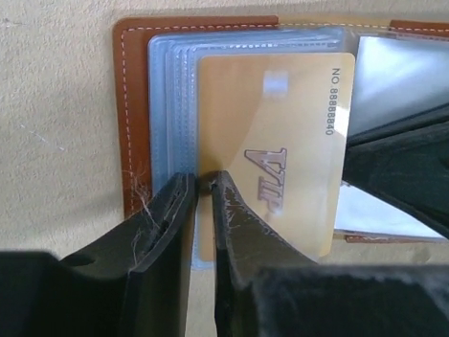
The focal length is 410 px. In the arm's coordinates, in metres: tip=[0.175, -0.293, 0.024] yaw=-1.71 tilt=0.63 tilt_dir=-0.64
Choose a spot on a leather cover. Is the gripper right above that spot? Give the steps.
Leather cover: pixel (134, 30)
Where the gripper would land: (190, 163)
Gap right in the image ≈ -0.019 m
Gap up in the image ≈ 0.053 m
Image right, in the arm's axes = (cos(yaw), sin(yaw)) = (cos(-1.71), sin(-1.71)) = (-0.139, -0.990)
Image up, in the arm's axes = (-sin(yaw), cos(yaw)) = (0.990, -0.139)
Move = gap right × image right + gap up × image up = -0.019 × (-0.139, -0.990) + 0.053 × (0.990, -0.139) = (0.055, 0.011) m
Goal = tip + move = (0.175, -0.293) + (0.055, 0.011) = (0.230, -0.282) m
Length of the move = √(0.055² + 0.011²) = 0.056 m
Lined up (within 0.02 m)? 0.056 ≥ 0.02, so no
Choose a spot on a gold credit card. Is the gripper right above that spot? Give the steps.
Gold credit card: pixel (272, 97)
Where the gripper would land: (190, 163)
Gap right in the image ≈ 0.025 m
Gap up in the image ≈ 0.030 m
Image right, in the arm's axes = (cos(yaw), sin(yaw)) = (cos(-1.71), sin(-1.71)) = (-0.139, -0.990)
Image up, in the arm's axes = (-sin(yaw), cos(yaw)) = (0.990, -0.139)
Move = gap right × image right + gap up × image up = 0.025 × (-0.139, -0.990) + 0.030 × (0.990, -0.139) = (0.026, -0.029) m
Goal = tip + move = (0.175, -0.293) + (0.026, -0.029) = (0.201, -0.322) m
Length of the move = √(0.026² + (-0.029)²) = 0.039 m
Lined up (within 0.02 m)? 0.039 ≥ 0.02, so no
